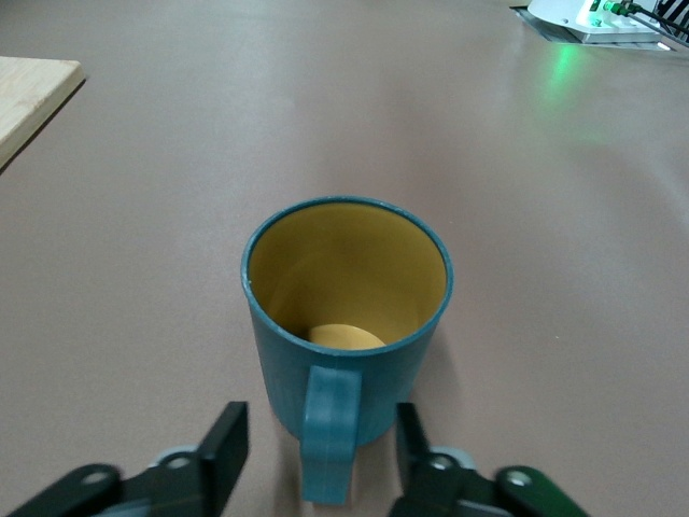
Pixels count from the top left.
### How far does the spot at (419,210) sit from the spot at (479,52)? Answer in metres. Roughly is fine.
about 0.40 metres

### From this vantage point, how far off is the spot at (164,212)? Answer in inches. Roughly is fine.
about 12 inches

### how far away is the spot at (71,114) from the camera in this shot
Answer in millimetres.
about 396 millimetres

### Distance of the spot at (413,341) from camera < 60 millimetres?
no

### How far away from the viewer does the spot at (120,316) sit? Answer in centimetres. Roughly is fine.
about 24 centimetres

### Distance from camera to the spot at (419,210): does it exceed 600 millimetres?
no

